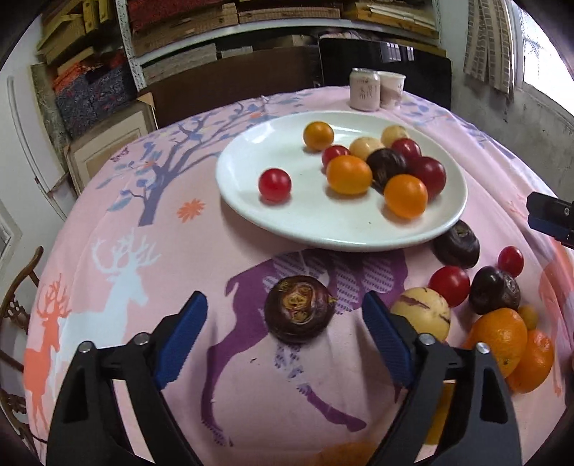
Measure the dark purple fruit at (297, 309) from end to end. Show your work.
Physical span ≈ 4.0 cm
Edge pixels: (274, 335), (321, 283)
Span in pixels = √((321 − 274)² + (335 − 283)²) = 70 px
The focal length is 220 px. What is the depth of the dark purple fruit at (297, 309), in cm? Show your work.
Depth = focal length × physical span / span in pixels = 220 × 4.0 / 70 = 12.6 cm
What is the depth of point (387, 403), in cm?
8.9
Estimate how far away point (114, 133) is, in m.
0.798
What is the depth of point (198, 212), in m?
0.215
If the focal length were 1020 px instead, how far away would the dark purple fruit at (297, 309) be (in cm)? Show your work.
Depth = focal length × physical span / span in pixels = 1020 × 4.0 / 70 = 58.3 cm
